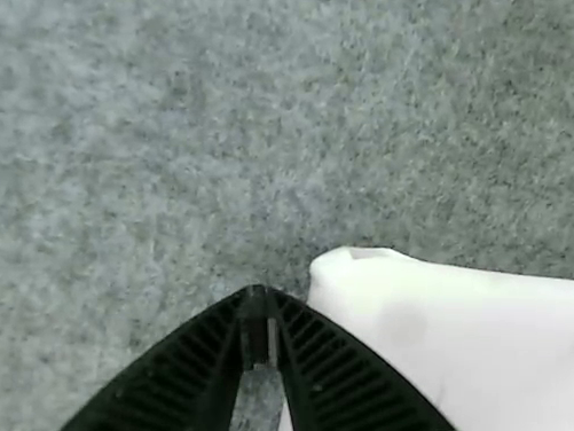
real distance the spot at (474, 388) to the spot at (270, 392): 5.1 cm.
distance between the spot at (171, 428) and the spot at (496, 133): 10.5 cm.
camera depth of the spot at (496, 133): 13.5 cm.
